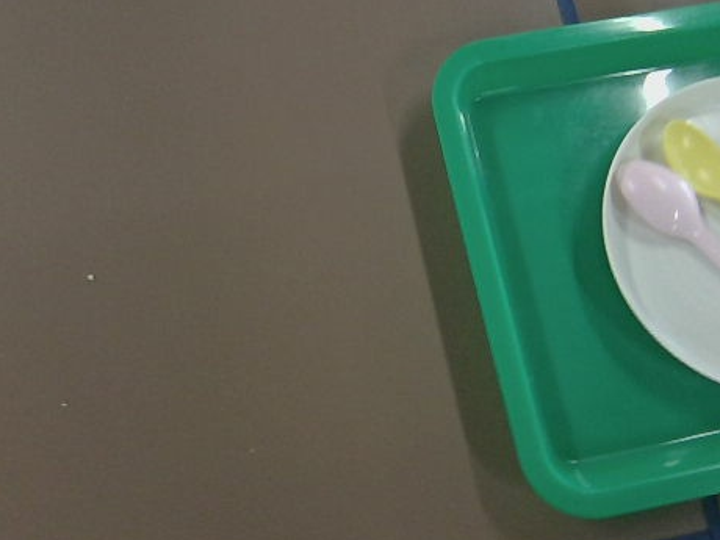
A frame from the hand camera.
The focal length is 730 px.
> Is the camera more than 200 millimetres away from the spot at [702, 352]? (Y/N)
Y
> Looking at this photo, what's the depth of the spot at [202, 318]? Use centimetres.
40.6 centimetres
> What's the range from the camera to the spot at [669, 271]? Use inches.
16.0 inches
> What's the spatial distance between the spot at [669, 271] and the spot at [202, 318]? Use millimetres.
260 millimetres
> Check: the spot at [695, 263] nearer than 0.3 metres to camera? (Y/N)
N
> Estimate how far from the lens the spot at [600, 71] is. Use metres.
0.424 metres
